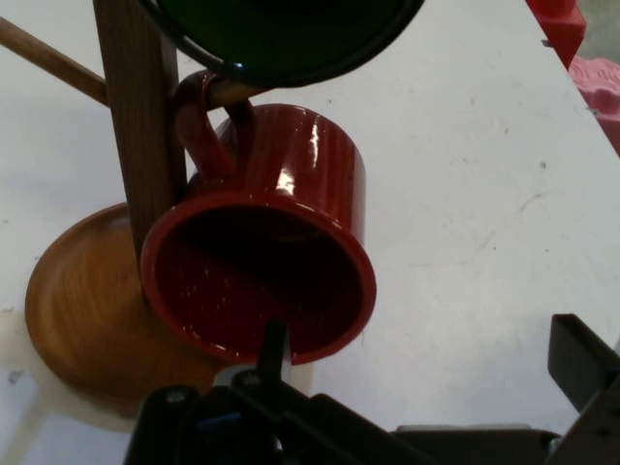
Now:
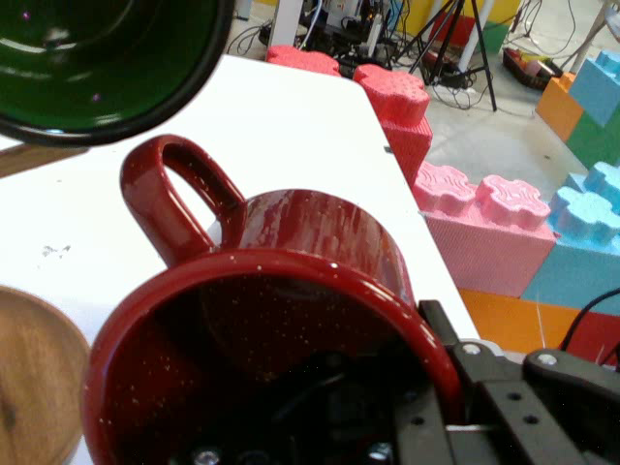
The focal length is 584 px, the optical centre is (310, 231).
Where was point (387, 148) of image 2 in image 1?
[545, 42]
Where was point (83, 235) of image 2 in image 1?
hidden
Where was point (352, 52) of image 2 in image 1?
out of view
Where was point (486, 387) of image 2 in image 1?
on the gripper
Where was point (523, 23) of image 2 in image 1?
out of view
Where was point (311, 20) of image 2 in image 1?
out of view
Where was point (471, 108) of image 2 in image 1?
out of view
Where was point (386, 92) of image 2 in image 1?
out of view
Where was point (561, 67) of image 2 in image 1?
out of view
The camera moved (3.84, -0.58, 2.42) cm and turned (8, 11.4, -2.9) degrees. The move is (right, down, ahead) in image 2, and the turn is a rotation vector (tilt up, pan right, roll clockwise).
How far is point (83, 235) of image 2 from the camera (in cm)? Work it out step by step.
In image 1: hidden, so can't triangulate
Depth by eye ~ 41.9 cm
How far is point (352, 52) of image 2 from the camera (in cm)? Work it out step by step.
In image 1: out of view, so can't triangulate
Depth by eye ~ 222.5 cm
